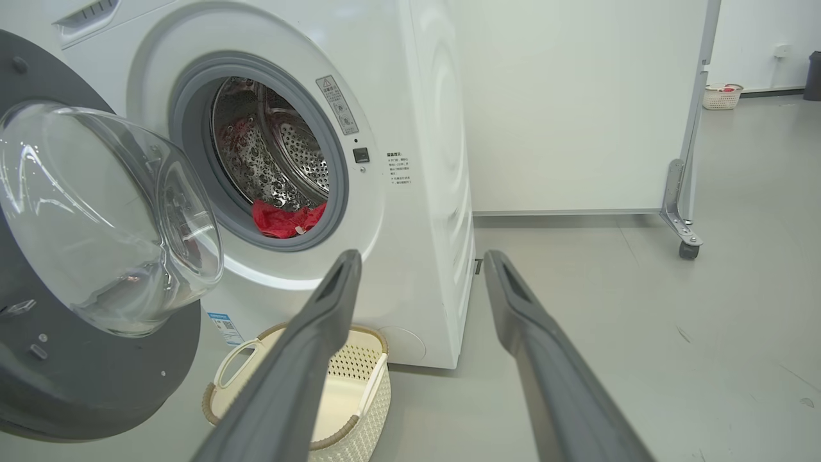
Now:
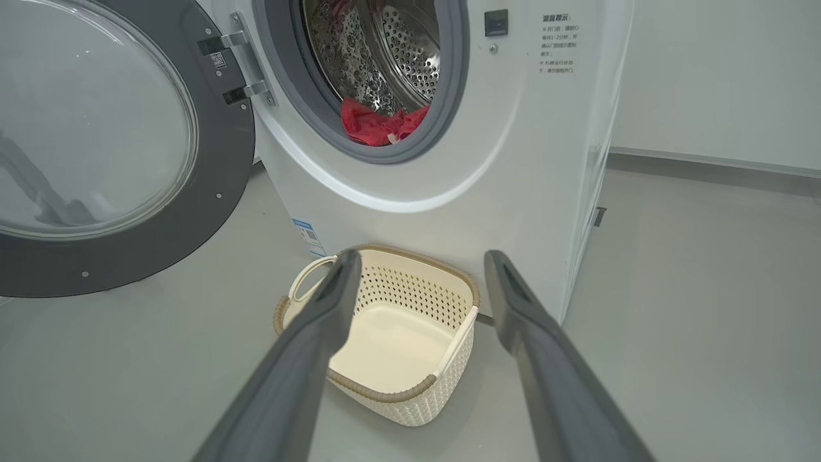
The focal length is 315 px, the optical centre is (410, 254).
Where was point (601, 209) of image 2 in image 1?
[479, 260]
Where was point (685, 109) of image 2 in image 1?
[519, 181]
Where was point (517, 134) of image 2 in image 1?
[388, 222]
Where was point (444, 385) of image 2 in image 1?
[368, 427]
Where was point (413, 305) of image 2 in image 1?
[337, 369]
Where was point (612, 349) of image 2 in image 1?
[500, 368]
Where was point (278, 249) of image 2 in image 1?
hidden
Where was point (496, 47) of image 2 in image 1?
[363, 168]
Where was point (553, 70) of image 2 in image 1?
[399, 182]
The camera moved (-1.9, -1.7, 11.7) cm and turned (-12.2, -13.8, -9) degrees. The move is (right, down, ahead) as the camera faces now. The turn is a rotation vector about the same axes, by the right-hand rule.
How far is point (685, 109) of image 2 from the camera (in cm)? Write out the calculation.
Match in image 1: (519, 181)
Lens distortion: too large to triangulate
Depth ≈ 66.9 cm
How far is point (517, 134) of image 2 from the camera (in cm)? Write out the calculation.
Match in image 1: (388, 222)
Lens distortion: small
Corrected for the turn = (388, 222) rotated by (12.2, 13.8, 9) degrees = (476, 153)
Shift in x = 476 − 517 = -41 px
Pixels from centre = 476 − 410 = 66 px
Depth = (focal length × move right − pixels from centre × move ahead) ÷ shift = (315 × (-1.9) − 66 × 11.7) ÷ (-41) = (-598.5 − 772.2) ÷ (-41) = -1370.7 ÷ (-41) = 33.4 cm
